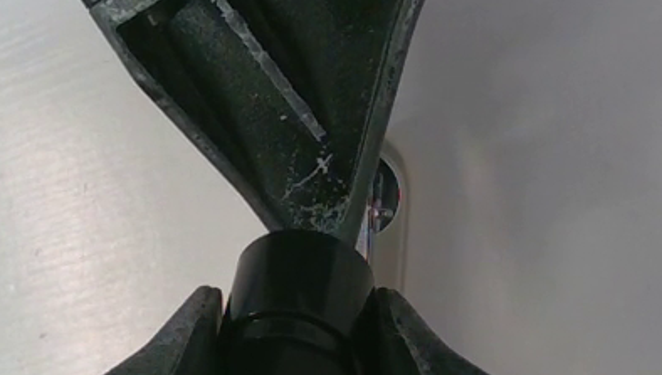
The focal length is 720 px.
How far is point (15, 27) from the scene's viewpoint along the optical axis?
0.28 meters

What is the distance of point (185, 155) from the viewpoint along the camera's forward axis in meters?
0.26

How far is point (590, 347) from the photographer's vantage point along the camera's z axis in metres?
0.23

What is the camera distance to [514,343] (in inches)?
9.20

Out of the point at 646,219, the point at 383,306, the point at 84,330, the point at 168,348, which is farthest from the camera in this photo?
the point at 84,330

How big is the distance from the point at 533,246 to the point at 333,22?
0.12 m

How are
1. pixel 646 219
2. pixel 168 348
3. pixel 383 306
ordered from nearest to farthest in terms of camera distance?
pixel 168 348 → pixel 383 306 → pixel 646 219

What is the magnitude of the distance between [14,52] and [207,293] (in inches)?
7.41

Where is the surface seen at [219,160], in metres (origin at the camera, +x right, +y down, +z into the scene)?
(-0.024, -0.006, 0.156)

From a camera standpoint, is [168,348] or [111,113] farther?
[111,113]

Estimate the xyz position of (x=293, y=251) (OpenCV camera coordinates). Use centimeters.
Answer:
(-0.7, 1.2, 13.2)

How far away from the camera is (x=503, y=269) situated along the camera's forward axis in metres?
0.24

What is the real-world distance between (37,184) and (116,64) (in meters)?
0.05

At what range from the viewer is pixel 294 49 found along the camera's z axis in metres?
0.15

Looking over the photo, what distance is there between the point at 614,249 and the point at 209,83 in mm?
146

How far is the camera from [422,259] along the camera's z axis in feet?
0.79

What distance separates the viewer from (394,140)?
0.25 metres

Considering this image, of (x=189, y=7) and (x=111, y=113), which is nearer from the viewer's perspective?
(x=189, y=7)

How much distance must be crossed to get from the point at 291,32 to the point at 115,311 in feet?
0.50

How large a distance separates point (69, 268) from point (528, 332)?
0.540ft

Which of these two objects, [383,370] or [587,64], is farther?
[587,64]

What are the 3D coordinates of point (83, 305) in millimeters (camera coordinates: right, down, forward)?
(-92, 43, 261)

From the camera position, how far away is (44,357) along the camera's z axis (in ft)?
0.86
